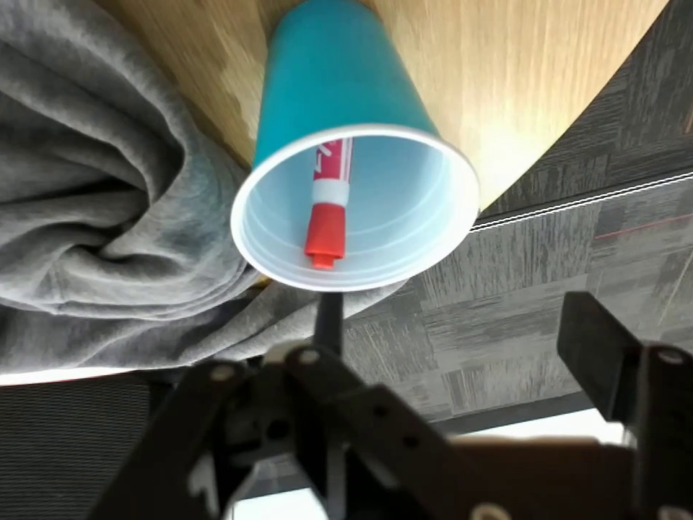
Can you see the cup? Yes
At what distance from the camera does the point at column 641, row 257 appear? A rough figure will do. About 1818 mm
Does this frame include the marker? Yes
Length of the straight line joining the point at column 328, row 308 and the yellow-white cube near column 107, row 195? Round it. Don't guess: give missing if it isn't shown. missing
